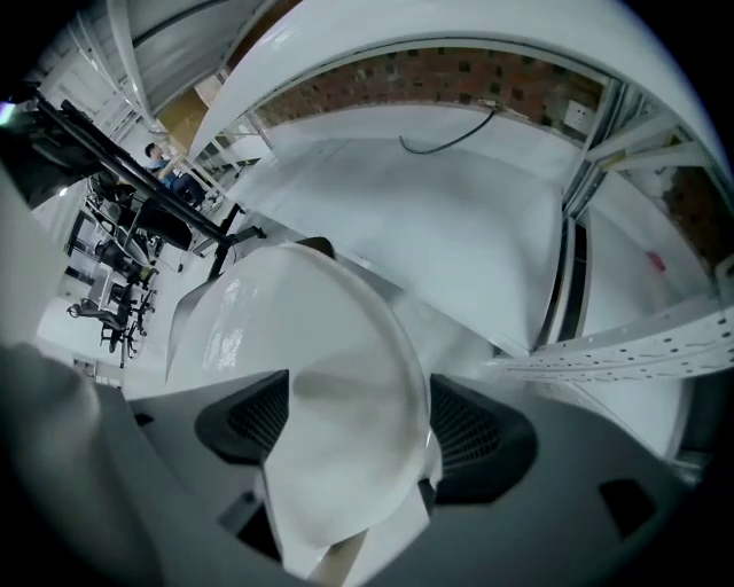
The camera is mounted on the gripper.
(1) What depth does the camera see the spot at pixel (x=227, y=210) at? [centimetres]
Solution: 146.1 centimetres
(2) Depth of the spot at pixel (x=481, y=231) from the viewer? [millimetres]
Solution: 371 millimetres
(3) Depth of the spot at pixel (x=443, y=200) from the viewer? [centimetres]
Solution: 43.4 centimetres
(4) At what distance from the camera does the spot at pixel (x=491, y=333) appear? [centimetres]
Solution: 29.8 centimetres
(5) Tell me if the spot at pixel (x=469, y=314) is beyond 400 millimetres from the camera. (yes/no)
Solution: No
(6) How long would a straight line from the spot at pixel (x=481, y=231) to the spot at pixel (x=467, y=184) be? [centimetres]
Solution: 18.6 centimetres
